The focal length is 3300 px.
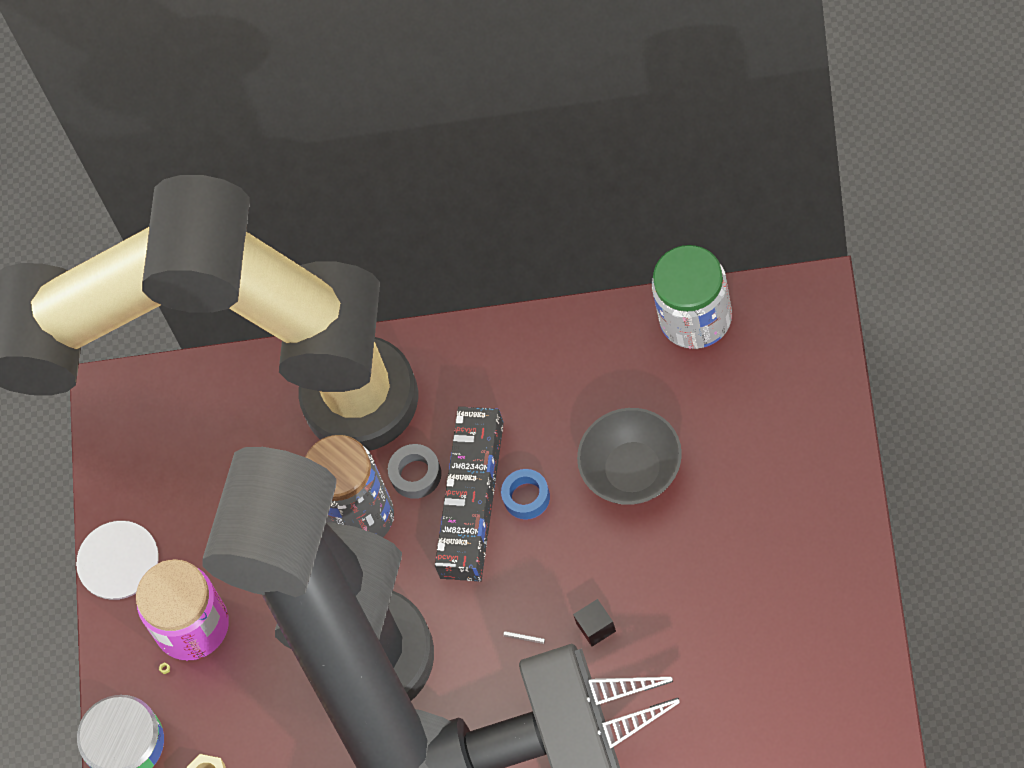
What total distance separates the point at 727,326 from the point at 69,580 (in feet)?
4.197

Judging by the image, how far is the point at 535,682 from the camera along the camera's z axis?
10.678ft

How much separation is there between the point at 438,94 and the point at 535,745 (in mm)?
875

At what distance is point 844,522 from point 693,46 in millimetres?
641

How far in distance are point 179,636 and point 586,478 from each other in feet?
1.474

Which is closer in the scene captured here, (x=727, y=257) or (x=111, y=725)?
(x=111, y=725)

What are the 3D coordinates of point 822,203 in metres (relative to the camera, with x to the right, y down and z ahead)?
(0.386, -0.225, 4.105)

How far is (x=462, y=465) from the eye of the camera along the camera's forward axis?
3.436 m

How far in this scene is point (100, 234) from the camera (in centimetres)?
463.0

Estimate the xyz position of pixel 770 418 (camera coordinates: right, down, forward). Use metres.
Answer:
(0.271, 0.036, 3.452)

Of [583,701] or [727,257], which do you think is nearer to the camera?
[583,701]

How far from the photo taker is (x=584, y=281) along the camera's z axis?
4.242 metres

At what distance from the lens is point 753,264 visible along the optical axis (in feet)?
13.910

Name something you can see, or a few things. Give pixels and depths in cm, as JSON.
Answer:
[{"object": "jar", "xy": [181, 610], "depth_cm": 334.7}]

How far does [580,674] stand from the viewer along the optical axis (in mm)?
3255

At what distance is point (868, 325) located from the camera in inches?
173.63

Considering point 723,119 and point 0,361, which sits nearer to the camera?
point 0,361

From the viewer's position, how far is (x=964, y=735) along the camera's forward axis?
4157 millimetres
